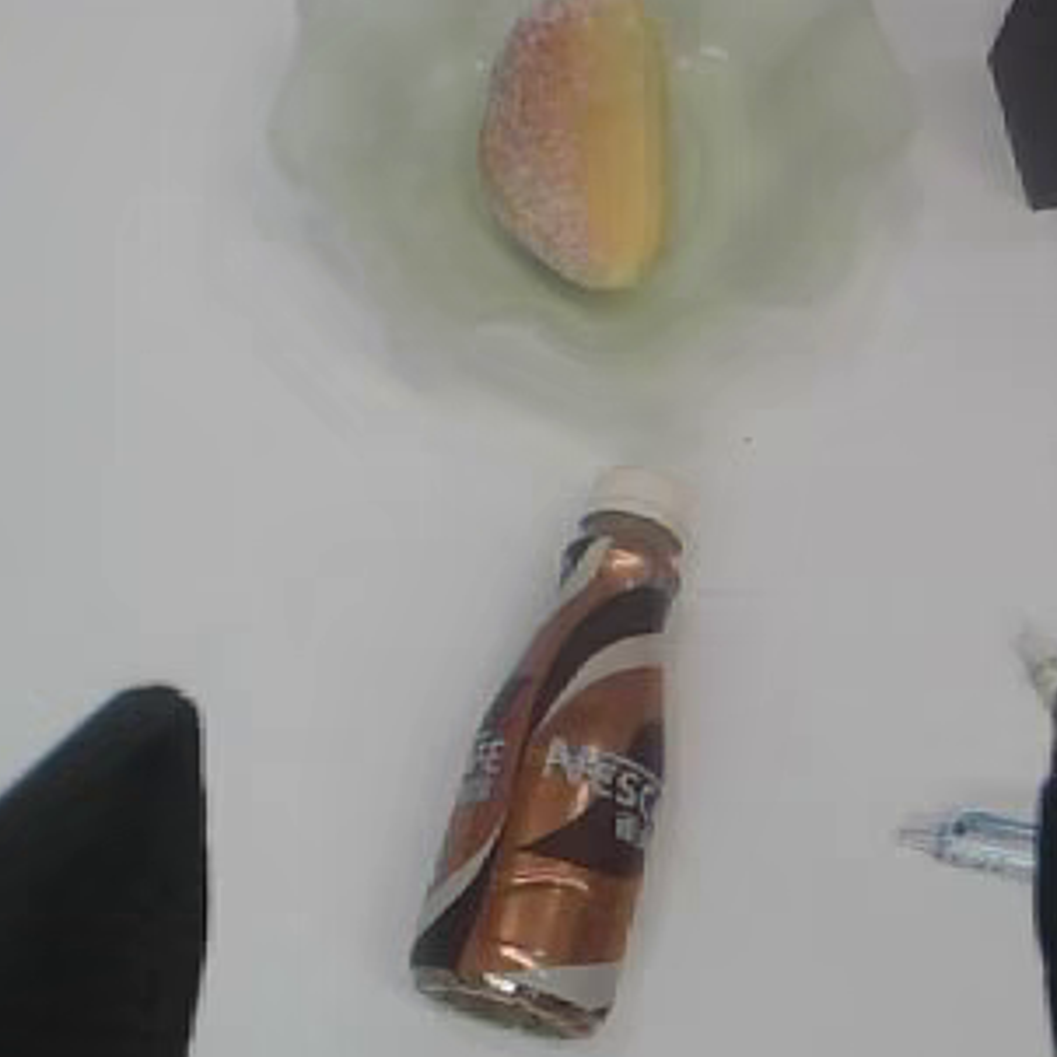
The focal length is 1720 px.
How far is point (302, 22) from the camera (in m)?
0.597
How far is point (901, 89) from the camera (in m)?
0.594
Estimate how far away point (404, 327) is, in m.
0.598
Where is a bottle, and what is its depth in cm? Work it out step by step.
Position in the image: (537, 880)
Edge pixels: (502, 1019), (630, 470)
Size in the image = √((630 − 502)² + (1019 − 470)²) = 564 px
Physical size ≈ 16.5 cm
Distance = focal length × physical size ÷ size in the image = 1720 × 16.5 ÷ 564 = 50.3 cm
